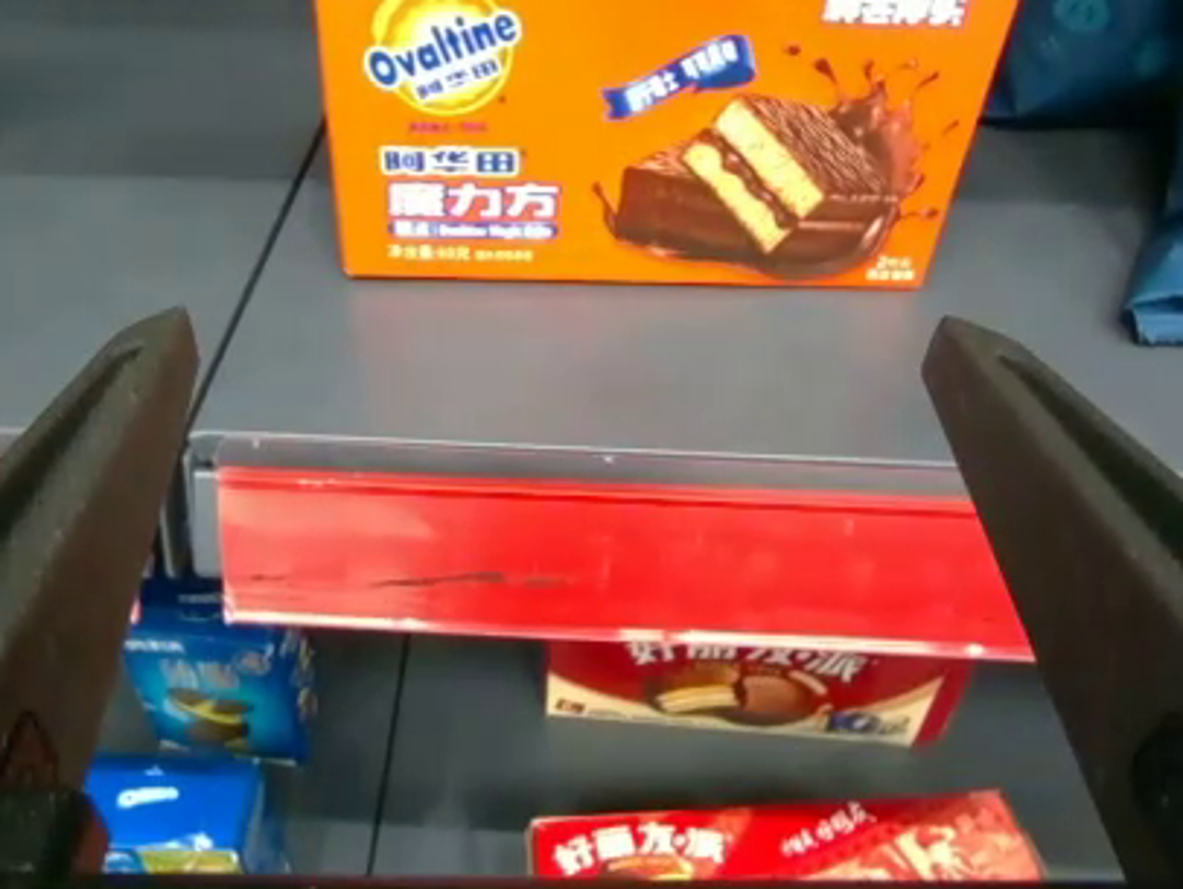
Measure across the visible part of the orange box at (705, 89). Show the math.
Actual span ≈ 18.2 cm
Edge pixels: (324, 82), (983, 95)
Apparent span = √((983 − 324)² + (95 − 82)²) = 659 px
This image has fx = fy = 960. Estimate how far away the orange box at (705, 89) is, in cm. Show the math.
Distance from the camera = focal length × actual span ÷ apparent span = 960 × 18.2 ÷ 659 = 26.5 cm
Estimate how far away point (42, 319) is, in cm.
28.2
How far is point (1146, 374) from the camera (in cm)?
26.9
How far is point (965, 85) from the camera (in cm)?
26.4
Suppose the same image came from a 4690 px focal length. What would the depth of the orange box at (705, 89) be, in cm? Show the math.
Distance from the camera = focal length × actual span ÷ apparent span = 4690 × 18.2 ÷ 659 = 129.5 cm
